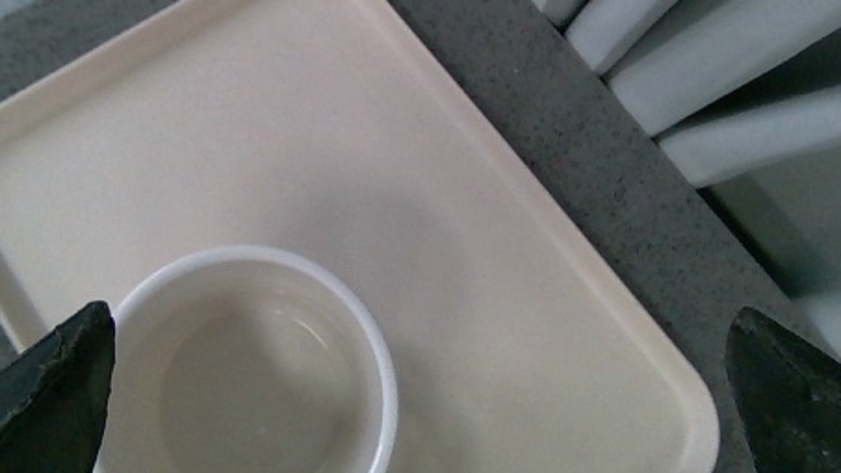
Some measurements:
**Question:** How far apart sideways are the gripper tips and the mug, and in what direction?
**Answer:** Left 5.2 centimeters

**Question:** find the forward offset of the mug from the fingertips along the gripper's axis
**Answer:** 12.5 centimeters

**Question:** gripper cam: up or down to line up with the mug?
**Answer:** Down

